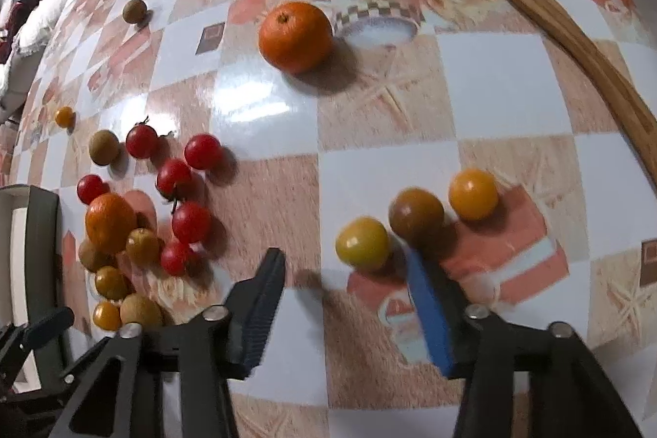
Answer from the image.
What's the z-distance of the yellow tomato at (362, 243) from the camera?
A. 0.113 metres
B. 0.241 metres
A. 0.113 metres
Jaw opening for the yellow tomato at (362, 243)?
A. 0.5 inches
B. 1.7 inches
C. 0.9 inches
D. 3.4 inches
C. 0.9 inches
